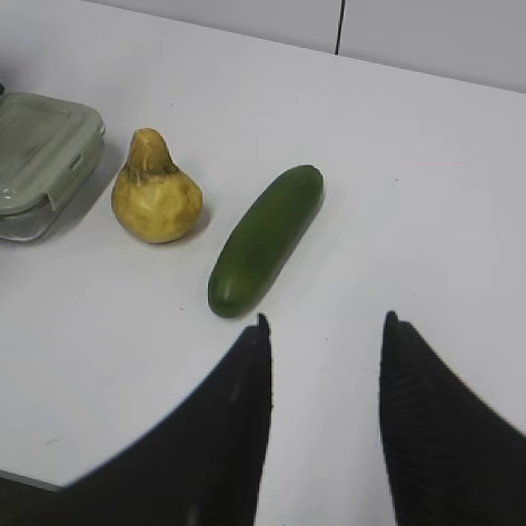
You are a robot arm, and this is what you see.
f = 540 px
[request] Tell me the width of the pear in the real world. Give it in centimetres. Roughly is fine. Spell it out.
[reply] Six centimetres.
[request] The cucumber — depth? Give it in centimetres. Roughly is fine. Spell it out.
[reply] Forty-three centimetres.
